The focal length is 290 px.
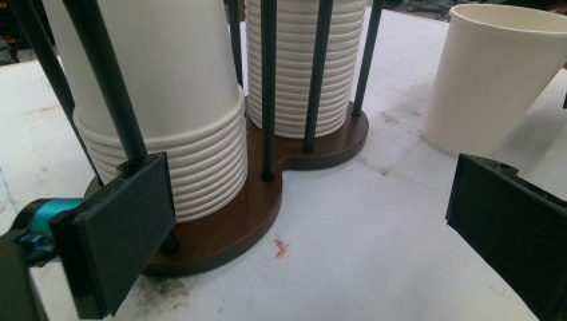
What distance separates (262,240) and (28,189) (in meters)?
0.145

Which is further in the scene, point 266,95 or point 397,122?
point 397,122

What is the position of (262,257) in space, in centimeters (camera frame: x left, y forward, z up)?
(1.0, 14.1, -4.7)

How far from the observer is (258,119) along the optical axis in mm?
207

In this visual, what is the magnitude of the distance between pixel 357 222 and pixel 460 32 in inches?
5.16

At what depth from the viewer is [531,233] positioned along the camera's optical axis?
65mm

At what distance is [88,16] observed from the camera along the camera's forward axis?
0.221 feet

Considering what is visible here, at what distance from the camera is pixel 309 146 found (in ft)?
0.616

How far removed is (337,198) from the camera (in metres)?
0.175

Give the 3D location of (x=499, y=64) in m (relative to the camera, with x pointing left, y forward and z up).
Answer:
(-0.125, 0.166, 0.055)

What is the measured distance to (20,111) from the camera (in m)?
0.238

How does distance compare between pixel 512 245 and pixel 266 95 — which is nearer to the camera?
pixel 512 245

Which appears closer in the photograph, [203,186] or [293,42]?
[203,186]

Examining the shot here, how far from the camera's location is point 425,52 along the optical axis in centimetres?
40.2

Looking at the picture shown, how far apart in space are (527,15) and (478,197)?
0.633 ft

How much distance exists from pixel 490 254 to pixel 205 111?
10.7cm

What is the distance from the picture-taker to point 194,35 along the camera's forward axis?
0.103m

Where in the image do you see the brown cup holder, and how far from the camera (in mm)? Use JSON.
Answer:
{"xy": [229, 228], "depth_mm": 141}
